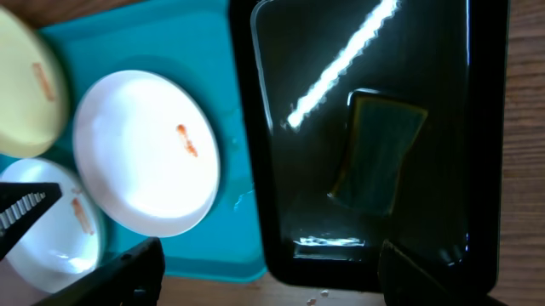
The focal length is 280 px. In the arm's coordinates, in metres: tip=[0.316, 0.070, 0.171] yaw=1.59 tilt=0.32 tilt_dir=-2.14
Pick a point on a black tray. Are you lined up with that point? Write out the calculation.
Black tray: pixel (281, 127)
Where the gripper would land: (320, 143)
Gap right in the image ≈ -0.038 m
Gap up in the image ≈ 0.014 m
Image right, in the arm's axes = (cos(yaw), sin(yaw)) = (cos(1.59), sin(1.59)) = (-0.019, 1.000)
Image up, in the arm's axes = (-sin(yaw), cos(yaw)) = (-1.000, -0.019)
Move = gap right × image right + gap up × image up = -0.038 × (-0.019, 1.000) + 0.014 × (-1.000, -0.019) = (-0.013, -0.038) m
New position = tip + move = (0.316, 0.070) + (-0.013, -0.038) = (0.303, 0.032) m
Length of the move = √((-0.013)² + (-0.038)²) = 0.040 m
Lined up (within 0.02 m)? 0.040 ≥ 0.02, so no
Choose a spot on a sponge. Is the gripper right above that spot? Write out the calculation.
Sponge: pixel (379, 153)
Where the gripper would land: (320, 143)
Gap right in the image ≈ 0.052 m
Gap up in the image ≈ -0.004 m
Image right, in the arm's axes = (cos(yaw), sin(yaw)) = (cos(1.59), sin(1.59)) = (-0.019, 1.000)
Image up, in the arm's axes = (-sin(yaw), cos(yaw)) = (-1.000, -0.019)
Move = gap right × image right + gap up × image up = 0.052 × (-0.019, 1.000) + (-0.004) × (-1.000, -0.019) = (0.003, 0.052) m
New position = tip + move = (0.316, 0.070) + (0.003, 0.052) = (0.319, 0.122) m
Length of the move = √(0.003² + 0.052²) = 0.052 m
Lined up (within 0.02 m)? 0.052 ≥ 0.02, so no
